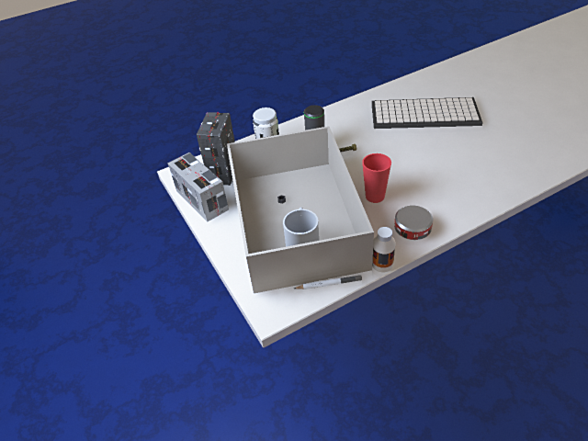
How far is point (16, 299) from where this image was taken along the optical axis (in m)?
2.353

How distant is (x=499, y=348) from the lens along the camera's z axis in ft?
6.591

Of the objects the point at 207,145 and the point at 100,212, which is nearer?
the point at 207,145

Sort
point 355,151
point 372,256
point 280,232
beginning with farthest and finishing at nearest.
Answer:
1. point 355,151
2. point 280,232
3. point 372,256

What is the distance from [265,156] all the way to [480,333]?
48.98 inches

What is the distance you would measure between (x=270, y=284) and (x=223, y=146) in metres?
0.386

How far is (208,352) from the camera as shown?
82.24 inches

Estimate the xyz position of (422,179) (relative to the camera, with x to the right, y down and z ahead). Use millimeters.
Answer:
(325, -104, 1328)

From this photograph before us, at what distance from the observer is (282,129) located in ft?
5.007

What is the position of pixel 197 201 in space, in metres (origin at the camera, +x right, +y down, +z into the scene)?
(-0.230, -0.045, 1.250)

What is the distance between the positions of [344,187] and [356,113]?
401 millimetres

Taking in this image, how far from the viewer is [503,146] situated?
1397 millimetres

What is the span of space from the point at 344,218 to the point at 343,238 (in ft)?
0.684

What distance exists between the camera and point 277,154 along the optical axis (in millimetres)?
1339

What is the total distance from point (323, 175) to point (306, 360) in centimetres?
94.2

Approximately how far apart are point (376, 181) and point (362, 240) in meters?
0.216

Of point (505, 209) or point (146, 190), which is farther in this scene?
point (146, 190)

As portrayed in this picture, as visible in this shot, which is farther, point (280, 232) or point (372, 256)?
point (280, 232)

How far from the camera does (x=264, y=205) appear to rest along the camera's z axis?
1298 millimetres

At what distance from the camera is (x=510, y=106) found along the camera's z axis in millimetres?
1526

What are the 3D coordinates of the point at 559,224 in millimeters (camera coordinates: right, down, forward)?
(1239, 19, 2435)

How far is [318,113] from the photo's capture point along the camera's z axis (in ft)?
4.373

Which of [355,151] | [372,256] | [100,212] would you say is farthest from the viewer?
[100,212]
